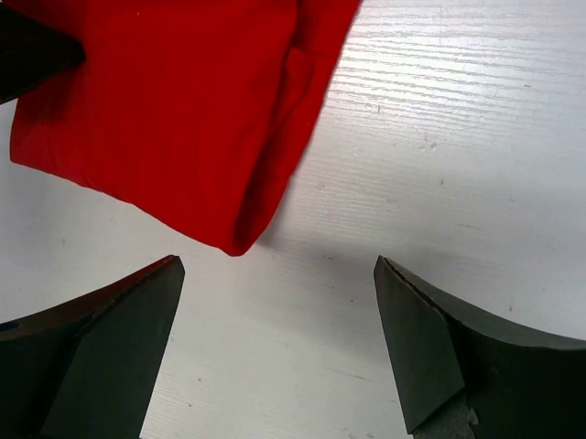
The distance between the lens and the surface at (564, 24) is 18.7 cm.
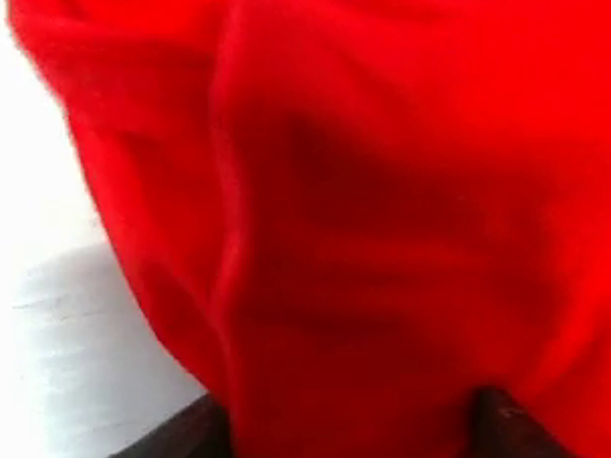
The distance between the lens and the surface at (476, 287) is 12.7 cm.
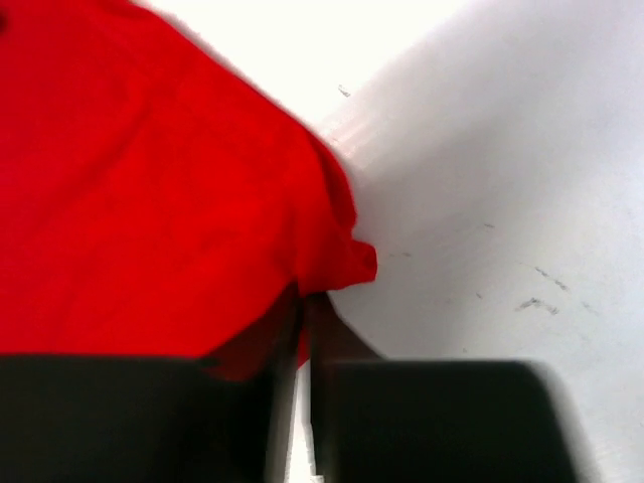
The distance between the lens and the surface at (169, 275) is 15.3 cm.
